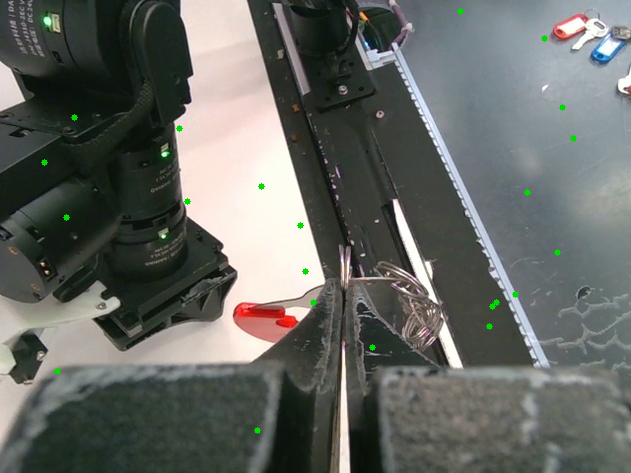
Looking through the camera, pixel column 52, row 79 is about 21 centimetres away.
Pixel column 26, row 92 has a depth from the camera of 23 centimetres.
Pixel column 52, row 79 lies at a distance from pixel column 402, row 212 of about 30 centimetres.
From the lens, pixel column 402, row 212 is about 42 centimetres away.
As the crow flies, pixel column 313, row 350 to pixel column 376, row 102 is 44 centimetres.
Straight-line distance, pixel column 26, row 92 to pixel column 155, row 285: 13 centimetres.
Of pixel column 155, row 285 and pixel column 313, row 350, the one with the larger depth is pixel column 155, row 285.
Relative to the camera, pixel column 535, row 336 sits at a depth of 35 centimetres.
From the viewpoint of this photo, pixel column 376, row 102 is 48 centimetres away.
